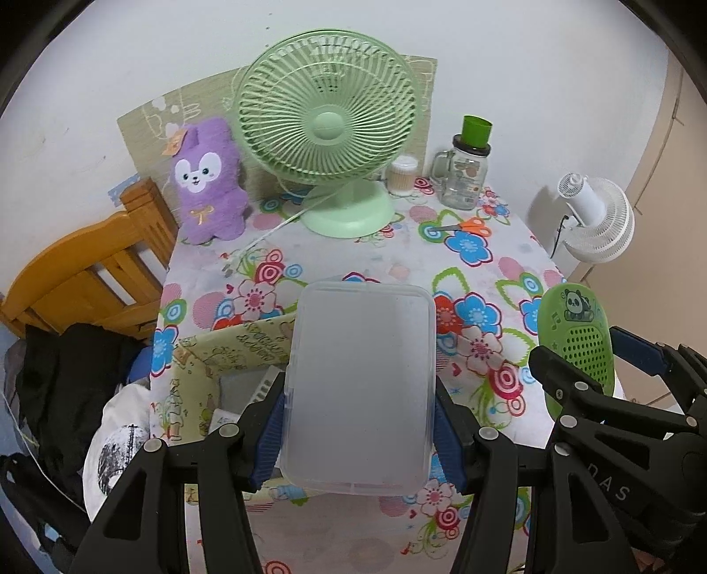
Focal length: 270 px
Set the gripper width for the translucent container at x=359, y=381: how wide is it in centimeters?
Something like 5.6 cm.
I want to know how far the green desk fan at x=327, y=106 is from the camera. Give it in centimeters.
About 22.0 cm from the camera.
